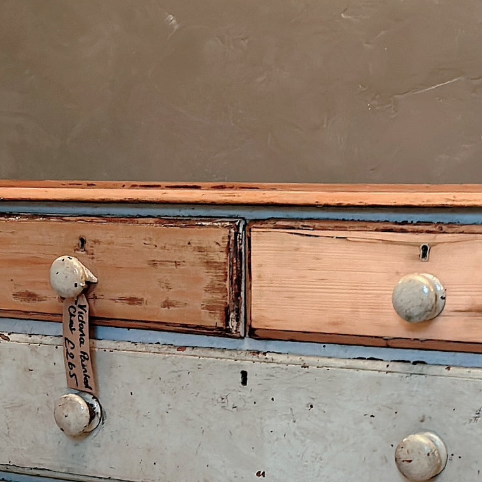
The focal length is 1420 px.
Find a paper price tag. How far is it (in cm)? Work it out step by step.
Location: (78, 345)
Endpoints: (75, 297), (81, 391)
Apparent span = √((81 - 75)² + (391 - 297)²) = 94 px
Physical span ≈ 11.9 cm
Distance from the camera = focal length · physical span / apparent span = 1420 · 11.9 / 94 = 179.8 cm
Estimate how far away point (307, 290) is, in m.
1.645
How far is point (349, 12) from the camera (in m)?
2.136
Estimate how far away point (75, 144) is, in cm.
240.1
